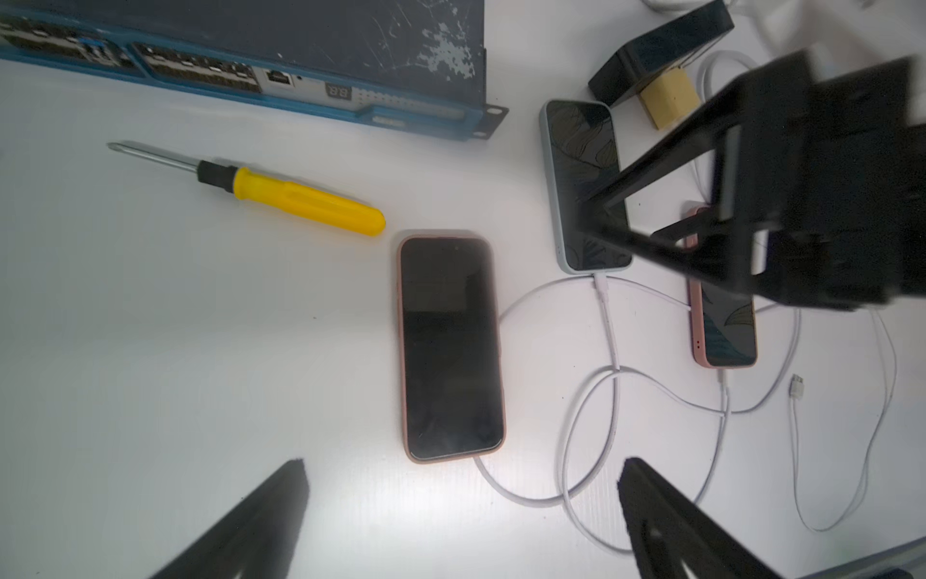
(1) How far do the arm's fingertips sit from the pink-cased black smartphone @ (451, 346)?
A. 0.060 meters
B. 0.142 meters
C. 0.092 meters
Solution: B
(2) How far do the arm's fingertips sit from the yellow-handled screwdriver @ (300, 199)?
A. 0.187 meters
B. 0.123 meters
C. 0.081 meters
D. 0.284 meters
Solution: A
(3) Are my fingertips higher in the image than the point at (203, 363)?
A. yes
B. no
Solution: B
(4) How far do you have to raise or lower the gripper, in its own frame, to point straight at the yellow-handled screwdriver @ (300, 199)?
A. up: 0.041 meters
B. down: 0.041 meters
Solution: A
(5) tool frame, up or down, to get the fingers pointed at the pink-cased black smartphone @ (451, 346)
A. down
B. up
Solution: A
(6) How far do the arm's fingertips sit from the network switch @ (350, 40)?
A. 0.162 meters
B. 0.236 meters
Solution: B
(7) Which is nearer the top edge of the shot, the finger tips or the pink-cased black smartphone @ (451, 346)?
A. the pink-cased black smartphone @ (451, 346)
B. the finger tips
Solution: A
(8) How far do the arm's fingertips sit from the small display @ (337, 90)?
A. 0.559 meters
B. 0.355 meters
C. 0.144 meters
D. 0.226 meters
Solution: D
